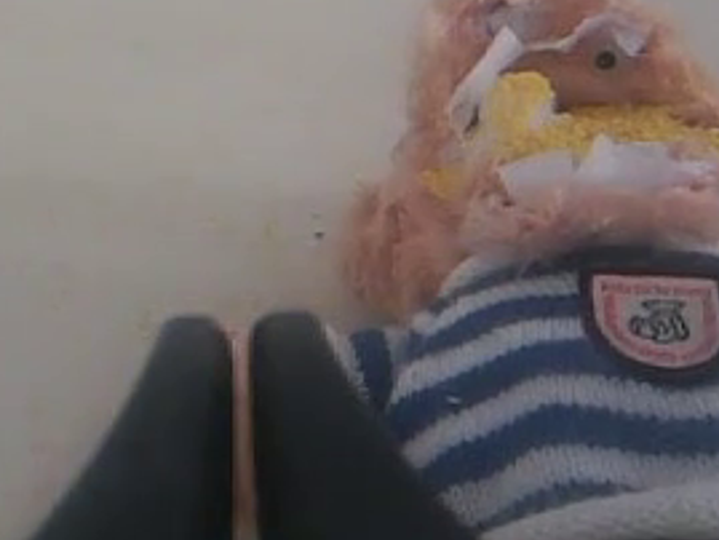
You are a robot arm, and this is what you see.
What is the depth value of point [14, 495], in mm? 337 mm.
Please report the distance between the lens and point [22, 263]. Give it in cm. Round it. 39 cm.
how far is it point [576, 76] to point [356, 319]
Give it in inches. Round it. 4 in.
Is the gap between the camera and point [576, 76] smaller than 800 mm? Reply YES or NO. YES.
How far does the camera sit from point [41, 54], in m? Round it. 0.47 m.
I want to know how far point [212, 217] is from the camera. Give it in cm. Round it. 42 cm.
